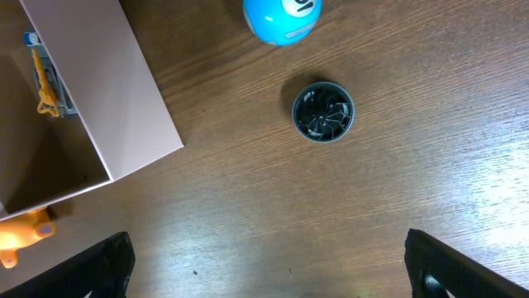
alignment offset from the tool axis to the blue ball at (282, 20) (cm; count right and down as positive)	(+1.4, -7.5)
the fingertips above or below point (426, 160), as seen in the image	below
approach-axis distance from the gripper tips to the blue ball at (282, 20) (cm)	14.1
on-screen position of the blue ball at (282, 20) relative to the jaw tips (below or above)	above
